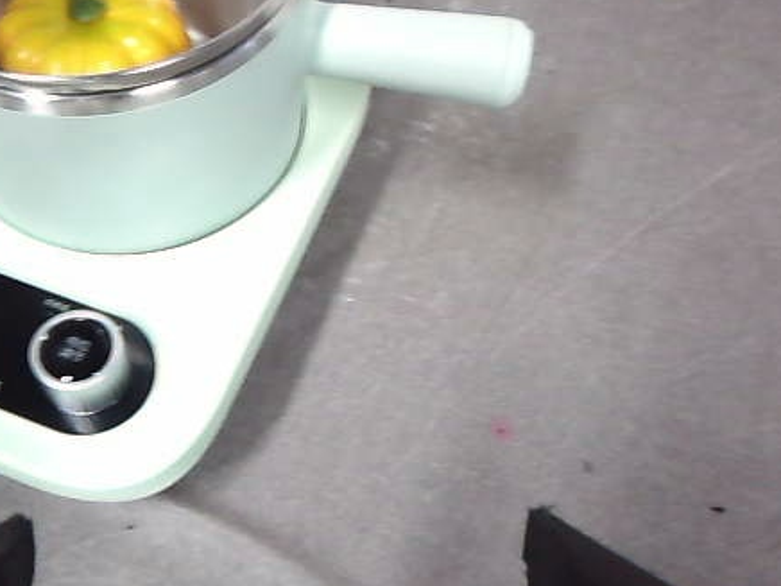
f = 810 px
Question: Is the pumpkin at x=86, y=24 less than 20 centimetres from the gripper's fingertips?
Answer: No.

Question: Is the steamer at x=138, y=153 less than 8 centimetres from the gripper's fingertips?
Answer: No.

